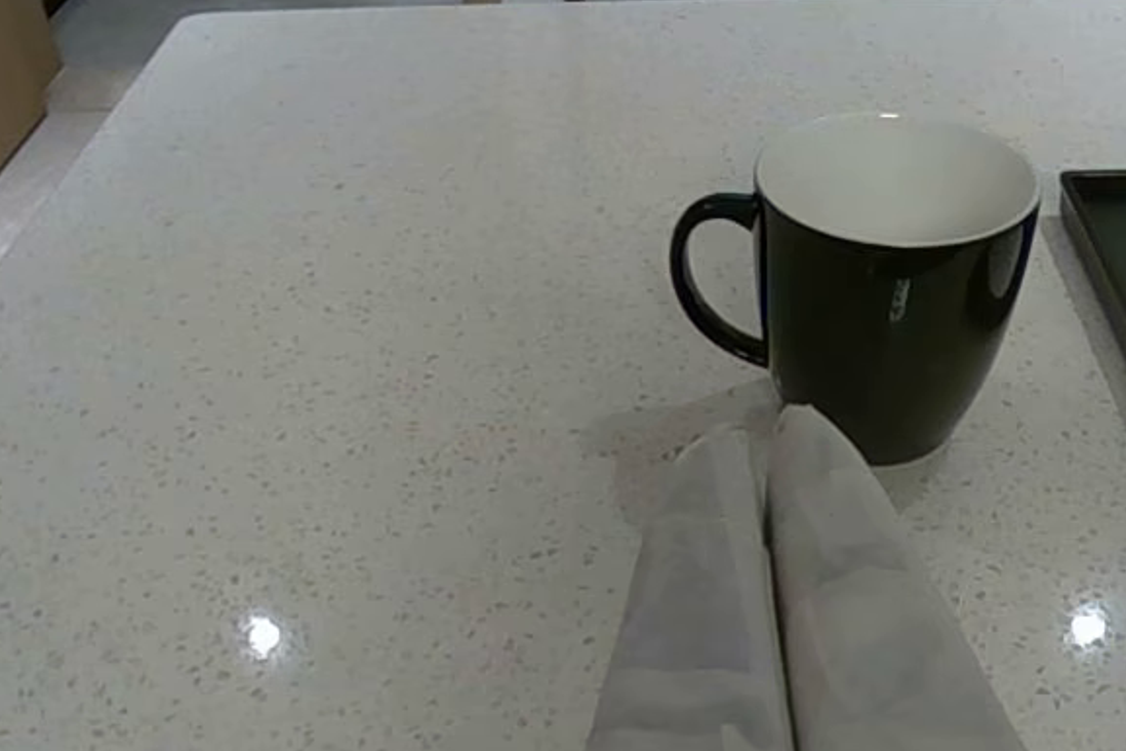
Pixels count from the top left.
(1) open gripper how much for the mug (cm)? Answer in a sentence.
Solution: To grasp the mug, the gripper must open about 9.9 cm.
